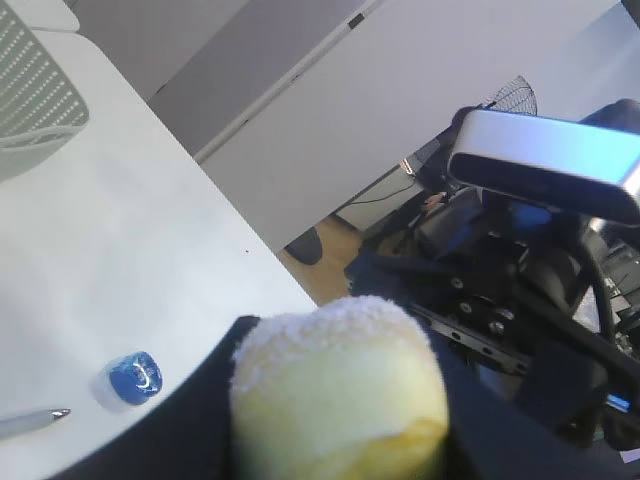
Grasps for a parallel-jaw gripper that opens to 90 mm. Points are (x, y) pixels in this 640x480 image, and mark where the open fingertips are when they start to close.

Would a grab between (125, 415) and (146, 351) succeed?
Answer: Yes

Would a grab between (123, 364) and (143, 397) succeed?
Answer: No

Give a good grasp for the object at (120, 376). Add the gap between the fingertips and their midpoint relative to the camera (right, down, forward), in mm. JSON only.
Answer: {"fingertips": [[112, 351], [154, 410]], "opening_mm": 61, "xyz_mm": [-158, 133, 417]}

